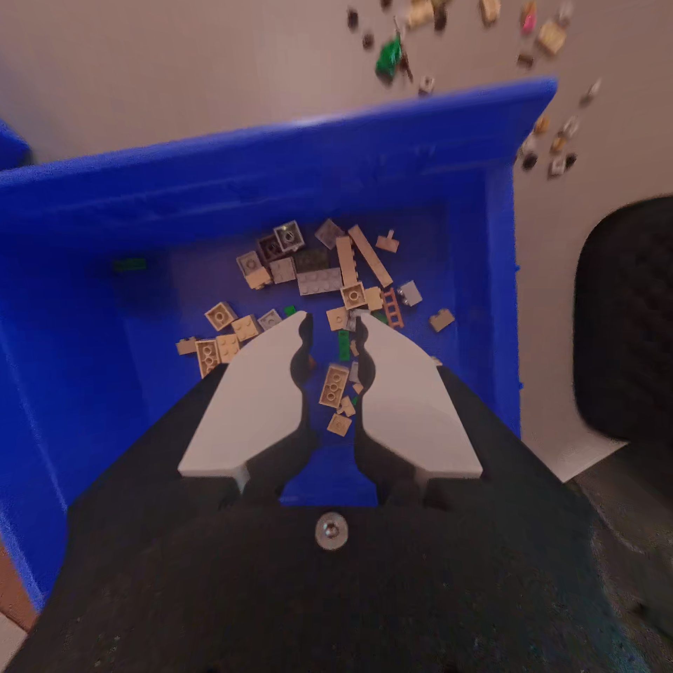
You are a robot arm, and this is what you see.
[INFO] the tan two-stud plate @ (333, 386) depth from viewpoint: 22.4 centimeters
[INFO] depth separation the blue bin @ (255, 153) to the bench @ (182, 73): 7.7 centimeters
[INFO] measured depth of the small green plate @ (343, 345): 21.9 centimeters
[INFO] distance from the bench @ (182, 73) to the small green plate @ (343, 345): 22.1 centimeters
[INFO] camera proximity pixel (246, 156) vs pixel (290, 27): pixel (246, 156)
